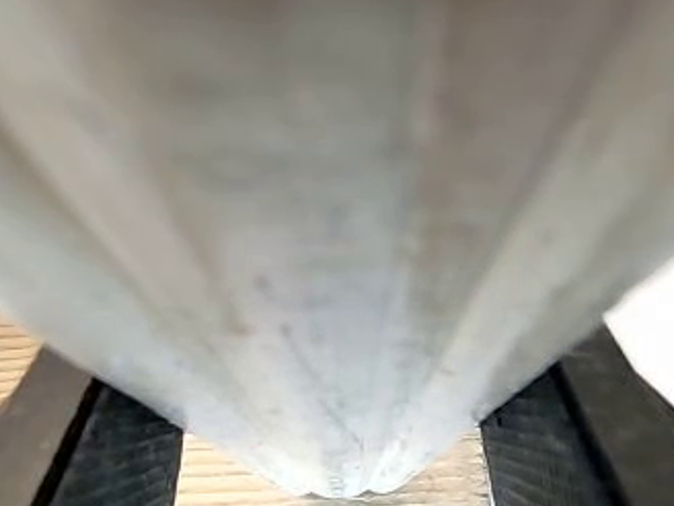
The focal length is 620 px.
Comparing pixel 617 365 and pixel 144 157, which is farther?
pixel 617 365

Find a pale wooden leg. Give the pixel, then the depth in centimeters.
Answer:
(294, 60), 3.7 centimeters

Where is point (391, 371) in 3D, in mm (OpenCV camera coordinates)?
(6, 12, 65)

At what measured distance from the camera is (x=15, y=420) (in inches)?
2.45

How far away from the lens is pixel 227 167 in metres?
0.043

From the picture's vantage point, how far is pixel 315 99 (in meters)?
0.039

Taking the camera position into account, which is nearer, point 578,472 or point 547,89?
point 547,89

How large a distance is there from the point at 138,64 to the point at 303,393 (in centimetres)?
4.1

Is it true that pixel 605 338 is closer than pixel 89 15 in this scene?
No

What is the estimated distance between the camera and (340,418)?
0.072 meters

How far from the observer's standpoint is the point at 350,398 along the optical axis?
0.224 feet

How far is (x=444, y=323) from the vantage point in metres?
0.060

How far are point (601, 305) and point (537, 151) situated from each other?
2.4cm

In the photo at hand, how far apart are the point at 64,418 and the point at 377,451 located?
3.9cm

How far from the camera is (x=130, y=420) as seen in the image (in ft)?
0.229

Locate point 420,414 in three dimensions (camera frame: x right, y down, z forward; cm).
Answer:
(1.0, 1.9, 7.3)

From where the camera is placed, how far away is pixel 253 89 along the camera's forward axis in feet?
0.126

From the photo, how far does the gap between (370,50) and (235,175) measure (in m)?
0.013
